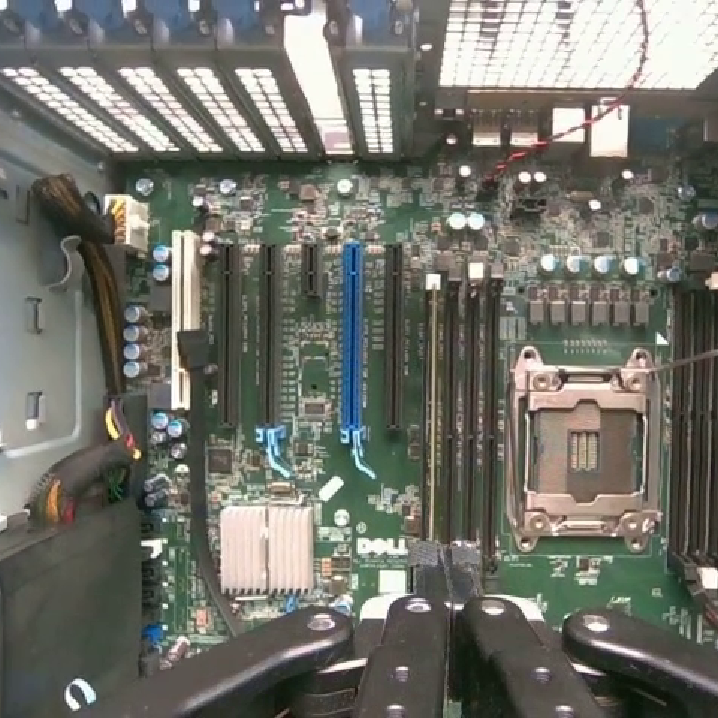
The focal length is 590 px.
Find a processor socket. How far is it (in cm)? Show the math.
Position in the image: (582, 427)
Edges: (583, 367), (583, 536)
Size in pixels = 536 − 367 = 169 px
True size ≈ 8.4 cm
Depth = focal length × true size ÷ size in pixels = 590 × 8.4 ÷ 169 = 29.3 cm
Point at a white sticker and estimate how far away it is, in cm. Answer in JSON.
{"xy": [334, 485], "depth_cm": 29.6}
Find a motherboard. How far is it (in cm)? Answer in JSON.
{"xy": [446, 337], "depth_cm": 29.2}
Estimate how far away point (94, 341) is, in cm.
28.2
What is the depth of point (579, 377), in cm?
29.2
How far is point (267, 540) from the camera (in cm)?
28.8
